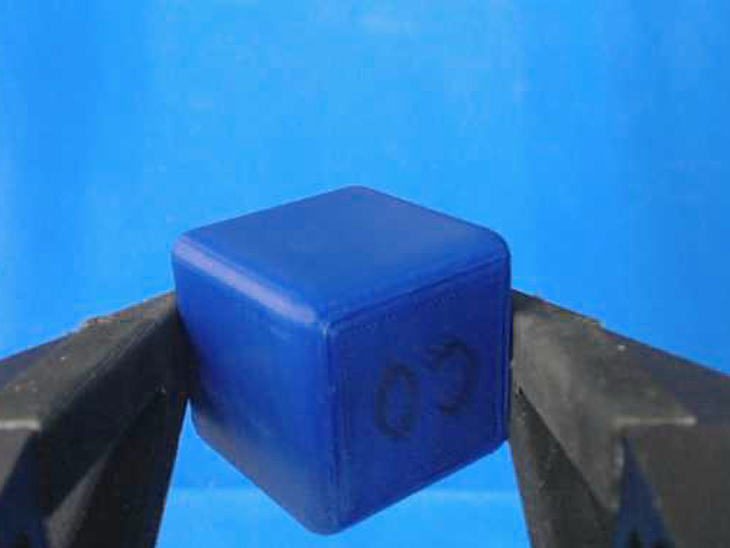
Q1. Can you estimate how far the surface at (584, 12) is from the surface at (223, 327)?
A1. 36.2 centimetres

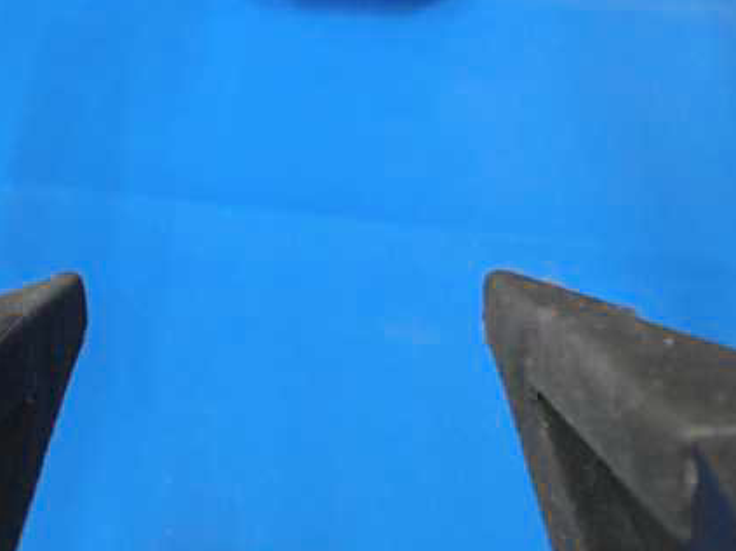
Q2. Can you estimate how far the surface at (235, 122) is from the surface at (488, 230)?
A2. 14.0 centimetres

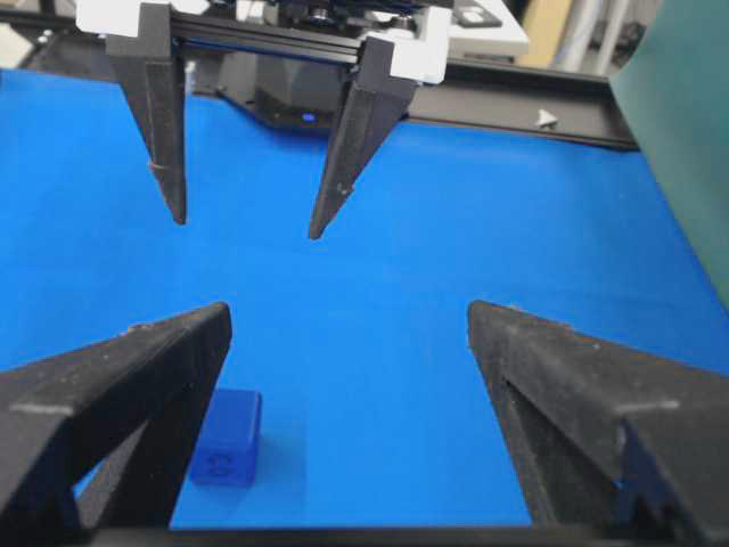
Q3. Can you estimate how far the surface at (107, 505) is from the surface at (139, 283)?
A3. 42.9 centimetres

